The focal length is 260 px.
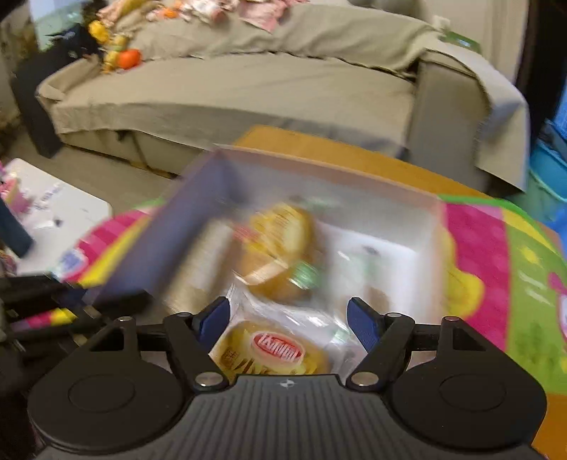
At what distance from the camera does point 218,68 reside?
37.10 inches

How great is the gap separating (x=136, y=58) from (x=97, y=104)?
22.27 inches

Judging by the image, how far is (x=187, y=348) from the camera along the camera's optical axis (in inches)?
2.73

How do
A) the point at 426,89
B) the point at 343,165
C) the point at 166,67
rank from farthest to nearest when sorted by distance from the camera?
the point at 166,67
the point at 426,89
the point at 343,165

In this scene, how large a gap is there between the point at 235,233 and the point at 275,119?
535mm

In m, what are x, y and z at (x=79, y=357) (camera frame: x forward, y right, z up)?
(0.052, -0.058, -0.033)

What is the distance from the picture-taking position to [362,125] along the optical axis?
0.590m

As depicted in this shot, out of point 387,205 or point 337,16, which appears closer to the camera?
point 387,205

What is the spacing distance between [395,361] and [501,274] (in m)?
0.244

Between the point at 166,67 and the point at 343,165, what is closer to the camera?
the point at 343,165

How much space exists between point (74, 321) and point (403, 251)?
0.257 meters

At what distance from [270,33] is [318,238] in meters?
1.280

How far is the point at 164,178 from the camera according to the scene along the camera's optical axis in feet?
3.750

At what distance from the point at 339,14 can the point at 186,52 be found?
923 mm

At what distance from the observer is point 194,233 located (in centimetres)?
22.9

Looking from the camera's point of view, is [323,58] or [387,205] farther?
[323,58]

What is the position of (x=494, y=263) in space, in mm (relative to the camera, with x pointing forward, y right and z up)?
(220, 221, -26)

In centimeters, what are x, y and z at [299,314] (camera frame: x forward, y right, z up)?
(19.6, 1.0, -5.7)

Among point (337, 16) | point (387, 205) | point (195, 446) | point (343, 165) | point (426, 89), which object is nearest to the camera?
point (195, 446)

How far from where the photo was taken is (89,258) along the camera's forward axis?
24.3cm

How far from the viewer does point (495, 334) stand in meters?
0.173

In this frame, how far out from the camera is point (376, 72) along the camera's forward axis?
2.849ft

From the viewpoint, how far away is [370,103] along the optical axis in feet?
2.191
